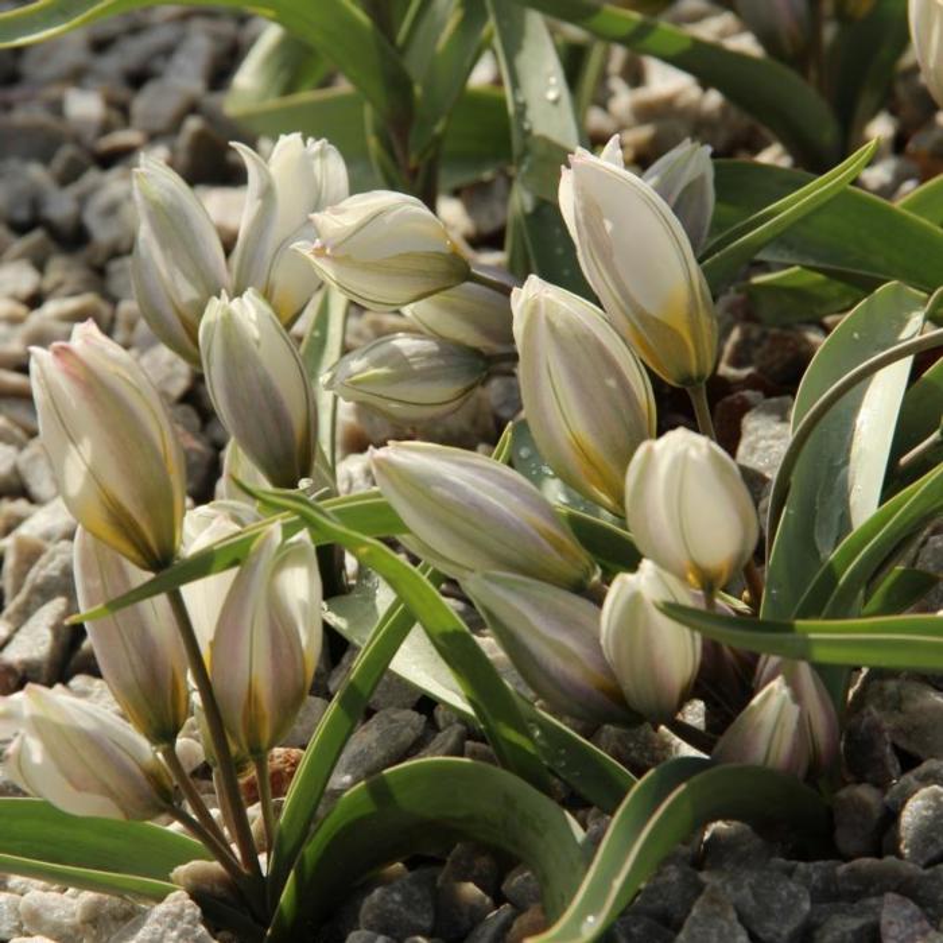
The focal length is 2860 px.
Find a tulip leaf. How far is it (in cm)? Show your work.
Pixel: (841, 442)
Endpoints: (782, 614), (895, 283)
Size in the image = √((895 - 782)² + (614 - 283)²) = 350 px
Real size ≈ 5.4 cm
Depth = focal length × real size / size in the image = 2860 × 5.4 / 350 = 44.1 cm
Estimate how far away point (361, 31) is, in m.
0.58
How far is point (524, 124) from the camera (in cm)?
56.2
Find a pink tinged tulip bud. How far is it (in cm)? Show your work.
Pixel: (111, 445)
Endpoints: (73, 332), (159, 569)
Size in the image = √((159 - 73)² + (569 - 332)²) = 252 px
Real size ≈ 3.5 cm
Depth = focal length × real size / size in the image = 2860 × 3.5 / 252 = 39.7 cm
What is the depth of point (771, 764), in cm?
40.6
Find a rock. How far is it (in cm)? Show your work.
Pixel: (858, 821)
Endpoints: (858, 857), (860, 783)
Size in the image = √((860 - 858)² + (857 - 783)²) = 74 px
Real size ≈ 1.1 cm
Depth = focal length × real size / size in the image = 2860 × 1.1 / 74 = 42.5 cm
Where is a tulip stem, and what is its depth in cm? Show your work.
Pixel: (216, 737)
Endpoints: (175, 589), (253, 874)
Size in the image = √((253 - 175)² + (874 - 589)²) = 295 px
Real size ≈ 4.2 cm
Depth = focal length × real size / size in the image = 2860 × 4.2 / 295 = 40.7 cm
